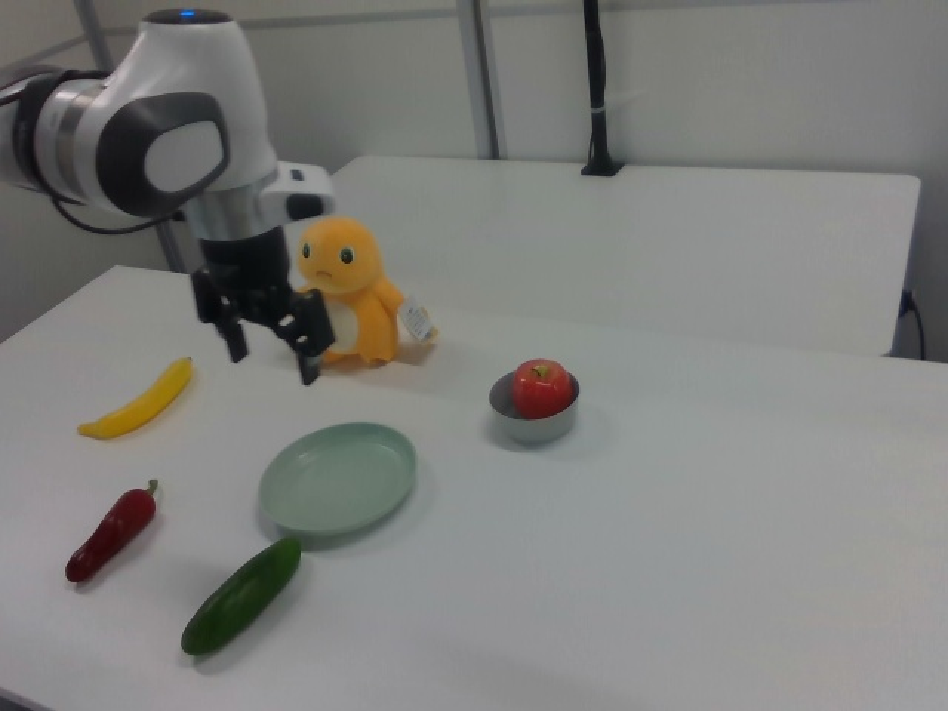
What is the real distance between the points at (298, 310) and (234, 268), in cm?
6.6
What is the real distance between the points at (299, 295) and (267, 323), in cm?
4.6
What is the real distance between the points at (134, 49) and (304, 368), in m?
0.320
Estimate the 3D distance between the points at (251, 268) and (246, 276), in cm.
0.8
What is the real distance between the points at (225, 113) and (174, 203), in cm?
8.6
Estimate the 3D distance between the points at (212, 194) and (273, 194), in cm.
5.0
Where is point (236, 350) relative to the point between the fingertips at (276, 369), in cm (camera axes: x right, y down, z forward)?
-4.2, -1.9, 0.7
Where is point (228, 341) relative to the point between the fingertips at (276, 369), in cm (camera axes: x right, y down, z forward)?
-4.6, -2.8, -0.5
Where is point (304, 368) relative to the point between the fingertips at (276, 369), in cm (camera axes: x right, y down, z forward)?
3.6, -0.2, -4.1
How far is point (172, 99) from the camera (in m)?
0.664
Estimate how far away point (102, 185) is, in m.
0.647
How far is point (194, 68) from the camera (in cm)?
67.9
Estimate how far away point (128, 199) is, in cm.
65.8
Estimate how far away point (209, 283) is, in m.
0.873
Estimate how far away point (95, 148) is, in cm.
63.6
